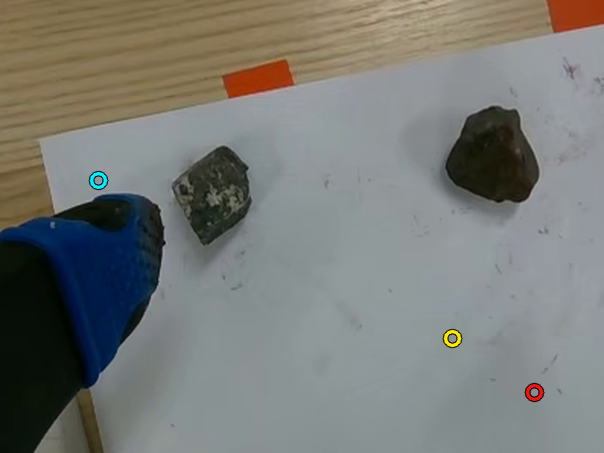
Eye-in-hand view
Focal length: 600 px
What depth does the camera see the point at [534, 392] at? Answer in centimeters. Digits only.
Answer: 17.7
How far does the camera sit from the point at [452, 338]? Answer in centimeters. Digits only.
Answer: 17.9
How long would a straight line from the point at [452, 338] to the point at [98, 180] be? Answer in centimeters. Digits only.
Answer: 11.7
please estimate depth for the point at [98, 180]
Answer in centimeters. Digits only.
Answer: 18.4
